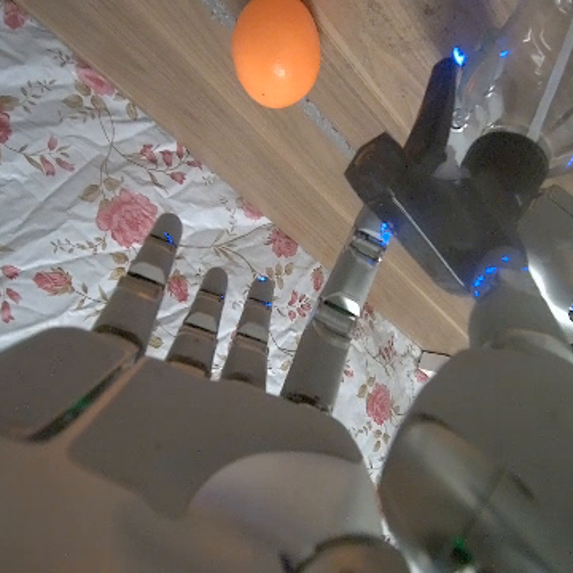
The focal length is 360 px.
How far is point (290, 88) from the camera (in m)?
0.290
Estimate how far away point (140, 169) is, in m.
0.534
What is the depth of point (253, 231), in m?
0.634
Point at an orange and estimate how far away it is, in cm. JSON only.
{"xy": [276, 45], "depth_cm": 27.0}
